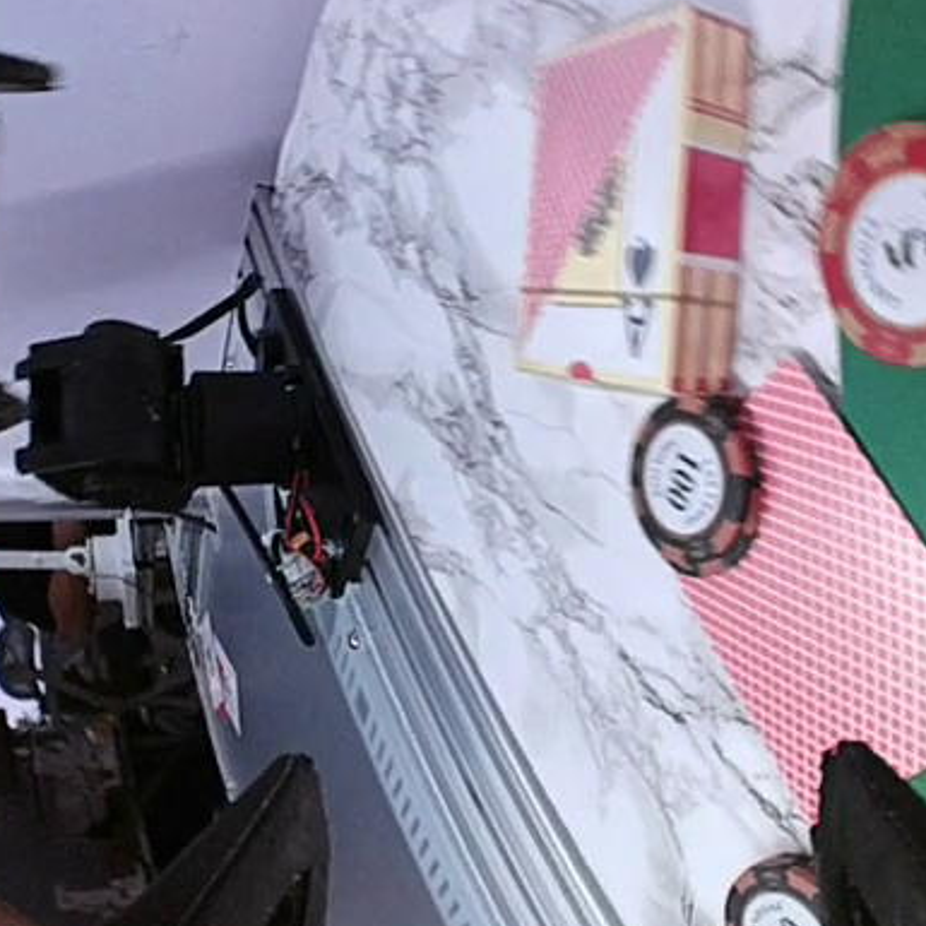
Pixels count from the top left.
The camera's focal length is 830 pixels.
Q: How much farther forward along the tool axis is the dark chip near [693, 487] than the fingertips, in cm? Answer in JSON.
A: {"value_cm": 9.7}
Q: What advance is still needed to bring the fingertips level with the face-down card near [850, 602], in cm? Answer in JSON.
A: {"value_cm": 6.1}
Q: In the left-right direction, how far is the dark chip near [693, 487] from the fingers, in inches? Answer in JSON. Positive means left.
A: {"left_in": -1.1}
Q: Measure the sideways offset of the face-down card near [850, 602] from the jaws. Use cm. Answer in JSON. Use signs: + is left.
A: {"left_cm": -5.8}
